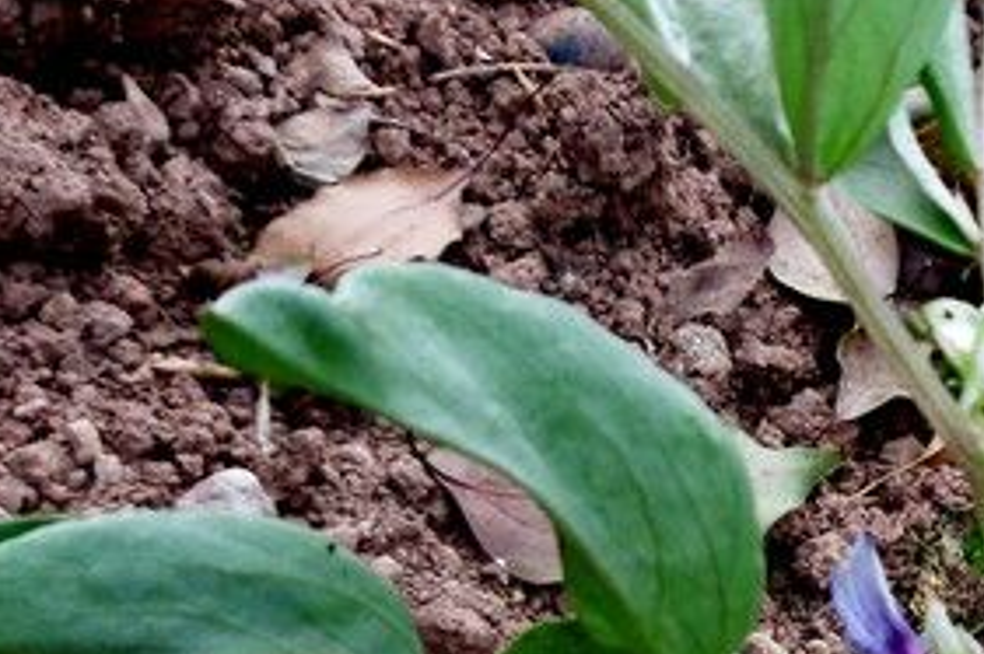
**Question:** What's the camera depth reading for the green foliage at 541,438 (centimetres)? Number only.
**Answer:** 32

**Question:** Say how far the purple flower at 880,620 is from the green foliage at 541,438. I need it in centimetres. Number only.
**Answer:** 7

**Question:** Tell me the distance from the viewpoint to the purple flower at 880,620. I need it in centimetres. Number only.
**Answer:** 38

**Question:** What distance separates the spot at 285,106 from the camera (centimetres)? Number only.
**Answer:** 58

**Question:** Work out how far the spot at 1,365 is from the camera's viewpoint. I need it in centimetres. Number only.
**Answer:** 53

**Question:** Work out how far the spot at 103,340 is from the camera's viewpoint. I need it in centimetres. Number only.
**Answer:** 54

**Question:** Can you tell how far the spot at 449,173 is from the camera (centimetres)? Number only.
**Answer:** 59

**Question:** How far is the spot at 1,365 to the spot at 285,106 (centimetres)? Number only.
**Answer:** 8

